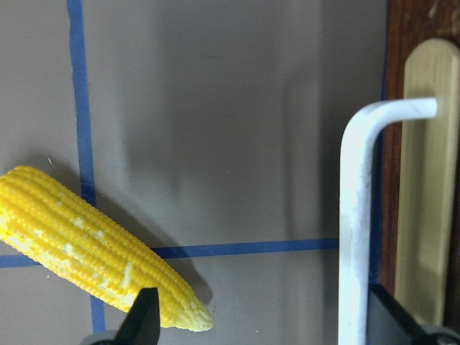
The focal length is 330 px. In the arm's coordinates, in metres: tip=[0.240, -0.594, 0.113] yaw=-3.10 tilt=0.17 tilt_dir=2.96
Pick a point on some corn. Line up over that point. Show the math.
Corn: at (48, 223)
Where the gripper would land: (224, 222)
Error right in the image ≈ -0.117 m
Error up in the image ≈ 0.022 m
Image right, in the arm's axes = (cos(yaw), sin(yaw)) = (cos(-3.10), sin(-3.10)) = (-0.999, -0.042)
Image up, in the arm's axes = (-sin(yaw), cos(yaw)) = (0.042, -0.999)
Move = error right × image right + error up × image up = -0.117 × (-0.999, -0.042) + 0.022 × (0.042, -0.999) = (0.118, -0.017) m
Goal = tip + move = (0.240, -0.594) + (0.118, -0.017) = (0.358, -0.611) m
Length of the move = √(0.118² + (-0.017)²) = 0.119 m
Lined up before the move (within 0.02 m)? 0.119 ≥ 0.02, so no
